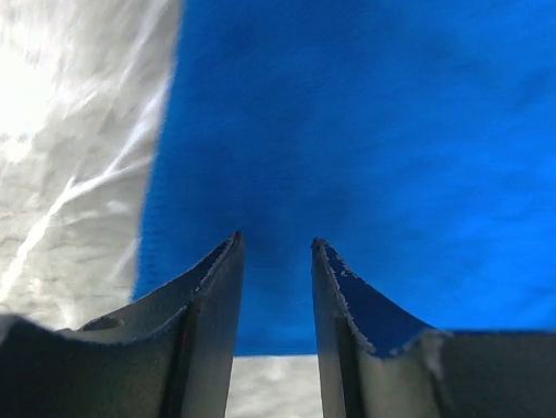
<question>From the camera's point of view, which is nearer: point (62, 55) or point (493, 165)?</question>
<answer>Looks like point (62, 55).</answer>
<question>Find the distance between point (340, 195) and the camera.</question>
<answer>About 6.7 inches from the camera.</answer>
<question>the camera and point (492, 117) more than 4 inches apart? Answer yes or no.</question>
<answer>Yes.</answer>
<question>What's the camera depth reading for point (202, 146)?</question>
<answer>Approximately 5.8 inches.</answer>
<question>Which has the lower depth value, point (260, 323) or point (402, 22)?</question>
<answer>Closer: point (402, 22)</answer>
